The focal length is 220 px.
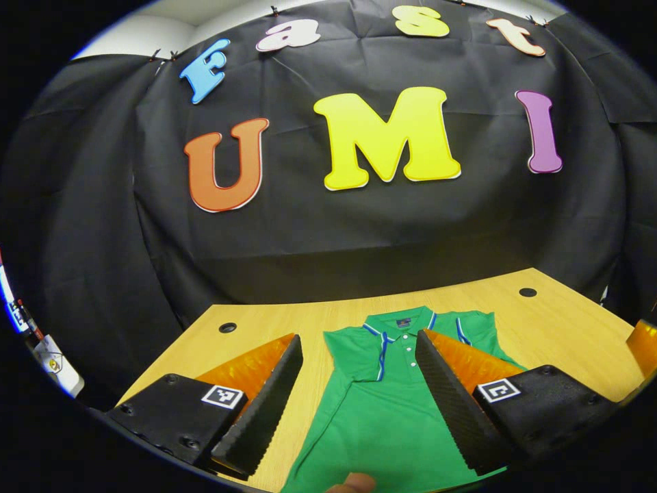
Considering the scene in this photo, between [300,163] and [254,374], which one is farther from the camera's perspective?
[300,163]

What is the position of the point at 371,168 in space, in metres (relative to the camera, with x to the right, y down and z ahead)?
(0.105, -0.228, 0.524)

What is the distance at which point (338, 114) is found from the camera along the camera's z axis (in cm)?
47.4

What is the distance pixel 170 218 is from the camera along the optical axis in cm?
61.5

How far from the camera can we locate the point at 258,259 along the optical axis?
2.055 feet

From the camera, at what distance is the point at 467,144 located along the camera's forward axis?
0.454 metres

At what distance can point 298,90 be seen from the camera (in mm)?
468

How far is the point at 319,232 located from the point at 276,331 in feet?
1.089

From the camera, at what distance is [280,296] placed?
0.657 metres

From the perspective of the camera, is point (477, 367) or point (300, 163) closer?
point (477, 367)

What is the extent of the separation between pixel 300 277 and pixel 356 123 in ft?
1.657

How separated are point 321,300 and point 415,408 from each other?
464 mm

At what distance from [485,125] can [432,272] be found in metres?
0.537

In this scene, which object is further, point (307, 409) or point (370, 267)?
point (370, 267)

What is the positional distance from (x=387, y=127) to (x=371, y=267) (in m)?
0.434

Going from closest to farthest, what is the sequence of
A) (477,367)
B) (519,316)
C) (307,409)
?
(477,367) < (307,409) < (519,316)

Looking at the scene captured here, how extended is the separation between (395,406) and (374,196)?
52.9 centimetres

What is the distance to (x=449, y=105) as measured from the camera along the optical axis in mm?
423

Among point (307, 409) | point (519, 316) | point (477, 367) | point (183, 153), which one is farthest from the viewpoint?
point (183, 153)

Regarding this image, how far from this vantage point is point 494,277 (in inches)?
22.75

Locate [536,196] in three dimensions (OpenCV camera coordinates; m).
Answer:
(0.655, -0.189, 0.447)

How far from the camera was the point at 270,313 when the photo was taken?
644 mm

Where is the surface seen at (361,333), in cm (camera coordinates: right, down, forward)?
(7.5, 23.7, 48.6)
